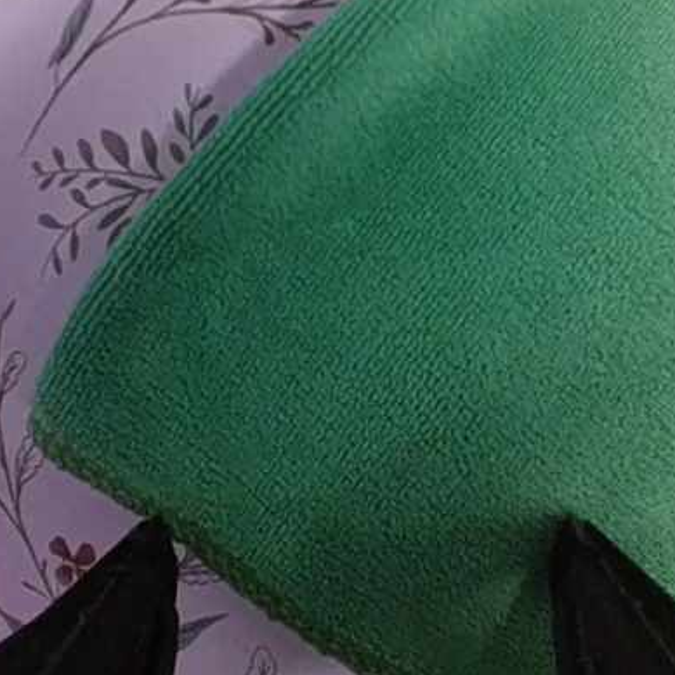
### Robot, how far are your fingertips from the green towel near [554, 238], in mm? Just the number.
63

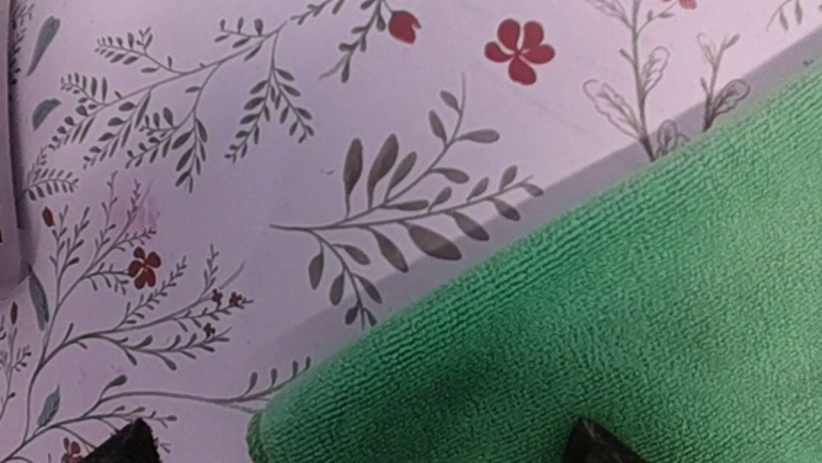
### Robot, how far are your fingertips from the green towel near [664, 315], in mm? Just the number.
68

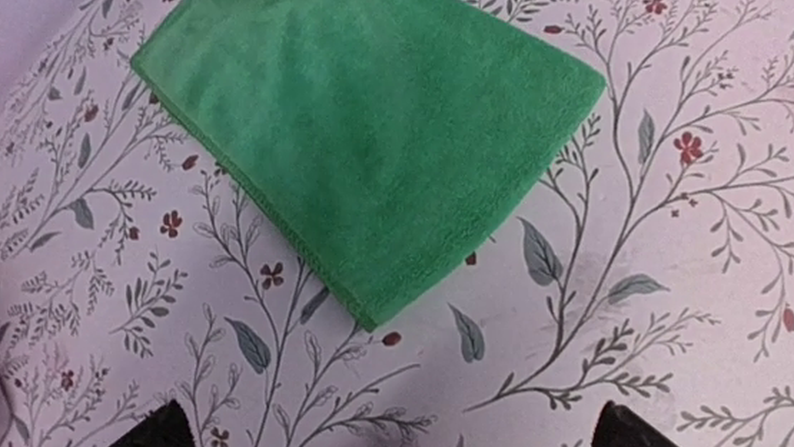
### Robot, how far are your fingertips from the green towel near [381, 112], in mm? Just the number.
164

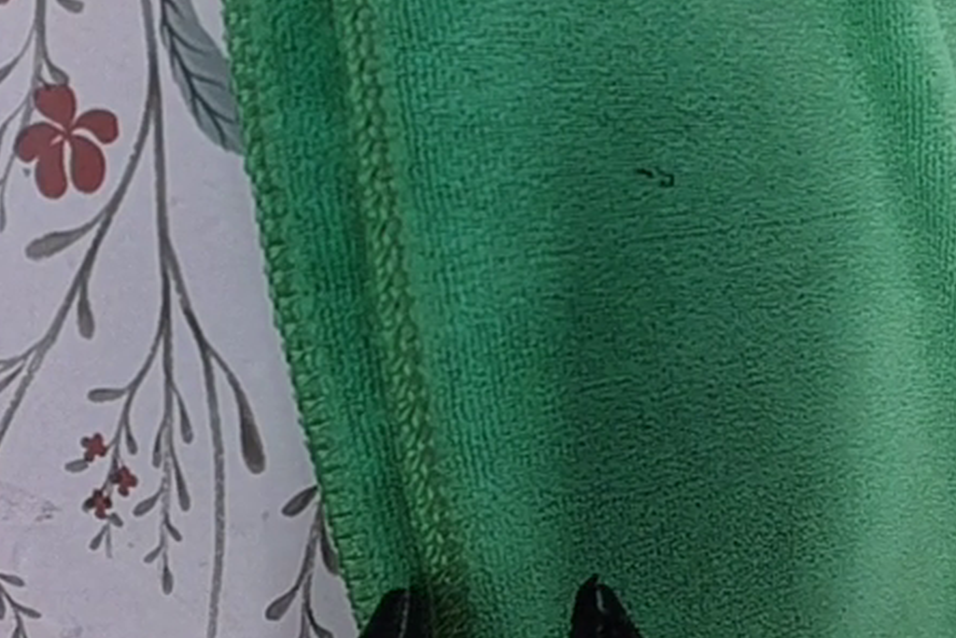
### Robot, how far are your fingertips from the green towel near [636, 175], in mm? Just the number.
67

